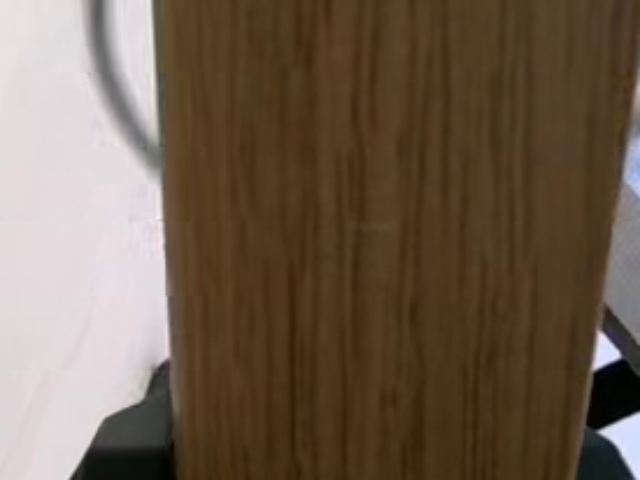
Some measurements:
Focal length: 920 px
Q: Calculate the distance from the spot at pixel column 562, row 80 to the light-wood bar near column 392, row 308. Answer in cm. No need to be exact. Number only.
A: 2
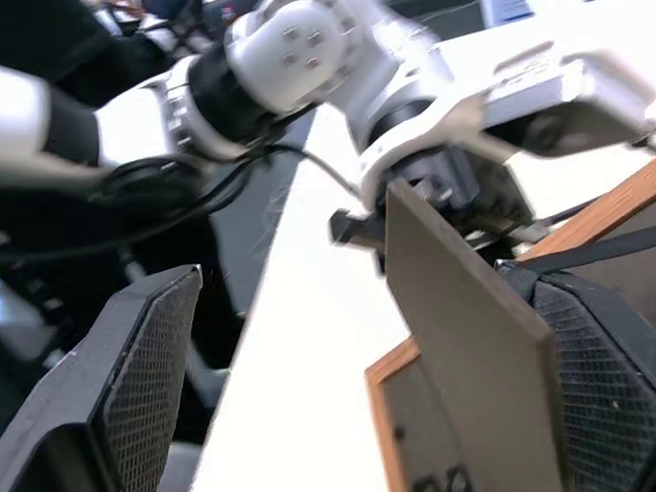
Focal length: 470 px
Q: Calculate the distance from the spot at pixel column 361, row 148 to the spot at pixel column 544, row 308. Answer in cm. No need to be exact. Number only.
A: 18
